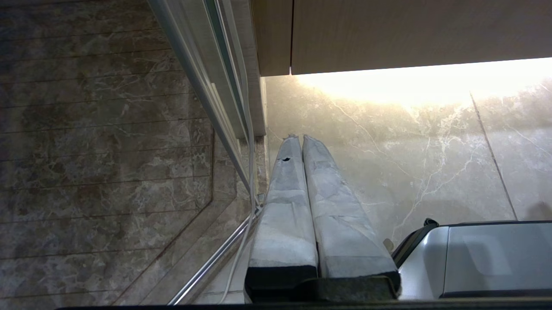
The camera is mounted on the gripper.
I'm trying to figure out if the surface at 75,28 or the surface at 110,192 is closer to the camera. Which?
The surface at 110,192.
How far away does the surface at 126,212 sit from the point where this was shot, in inches? Round it.
About 8 inches.
Is the surface at 491,171 at a shallower depth than the surface at 61,83?
Yes.
What depth would a depth sensor at the camera report for the surface at 105,283, in inches? Round it.
About 7 inches.
Tell me how far into the scene the surface at 118,70 sits, measured from the camera. In inches, please. Round it.
About 9 inches.
What is the direct line distance between the surface at 75,28 and the surface at 105,283, in inches? Round it.
About 9 inches.
How distant is the surface at 110,192 from the surface at 491,171, in inches? Round it.
About 11 inches.
